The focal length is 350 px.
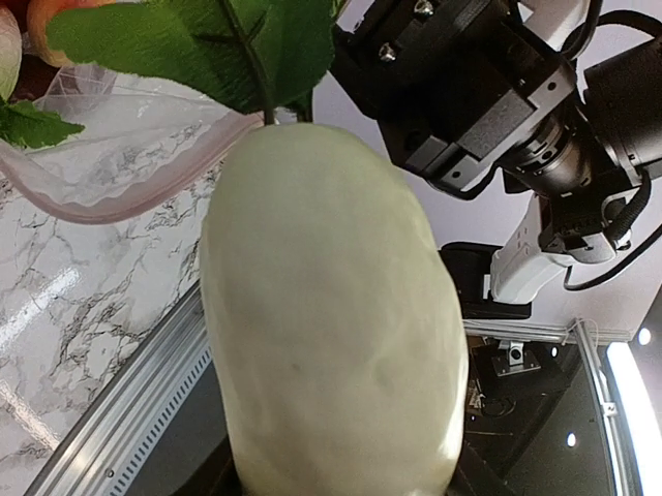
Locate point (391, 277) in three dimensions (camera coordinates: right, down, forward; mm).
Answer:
(10, 4, 62)

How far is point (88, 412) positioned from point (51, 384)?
0.205ft

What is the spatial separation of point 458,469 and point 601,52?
69.1cm

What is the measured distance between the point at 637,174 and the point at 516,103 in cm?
11.6

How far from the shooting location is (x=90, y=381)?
0.30 m

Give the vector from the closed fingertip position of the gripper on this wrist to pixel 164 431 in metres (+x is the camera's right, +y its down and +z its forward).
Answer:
(-0.248, 0.200, 0.323)

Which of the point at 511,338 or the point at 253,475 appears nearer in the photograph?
the point at 253,475

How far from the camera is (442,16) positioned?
0.09 m

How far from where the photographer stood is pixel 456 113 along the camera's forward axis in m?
0.10

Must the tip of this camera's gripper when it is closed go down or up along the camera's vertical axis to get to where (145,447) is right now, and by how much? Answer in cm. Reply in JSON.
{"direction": "down", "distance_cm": 20.7}

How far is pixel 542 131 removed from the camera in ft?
0.41

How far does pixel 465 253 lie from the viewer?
42.8 centimetres

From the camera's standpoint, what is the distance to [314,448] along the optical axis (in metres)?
0.06

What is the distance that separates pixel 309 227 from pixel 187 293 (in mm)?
465

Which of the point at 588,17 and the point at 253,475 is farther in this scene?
the point at 588,17

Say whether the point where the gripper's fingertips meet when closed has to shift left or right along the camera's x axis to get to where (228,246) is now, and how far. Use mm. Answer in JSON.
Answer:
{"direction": "left", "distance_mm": 21}

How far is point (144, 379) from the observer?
1.253ft

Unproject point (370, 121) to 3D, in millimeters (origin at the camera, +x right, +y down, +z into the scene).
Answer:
(62, -248, 616)

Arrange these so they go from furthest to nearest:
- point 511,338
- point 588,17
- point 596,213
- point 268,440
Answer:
1. point 511,338
2. point 596,213
3. point 588,17
4. point 268,440

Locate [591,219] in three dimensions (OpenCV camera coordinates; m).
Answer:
(0.148, -0.021, 0.166)

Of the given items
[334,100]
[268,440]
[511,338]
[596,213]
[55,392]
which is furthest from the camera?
[511,338]

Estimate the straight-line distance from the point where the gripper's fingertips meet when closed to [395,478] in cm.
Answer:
3.6

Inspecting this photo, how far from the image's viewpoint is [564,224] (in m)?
0.18

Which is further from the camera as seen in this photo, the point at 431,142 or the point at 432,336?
the point at 431,142

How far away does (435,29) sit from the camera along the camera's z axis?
0.09 m
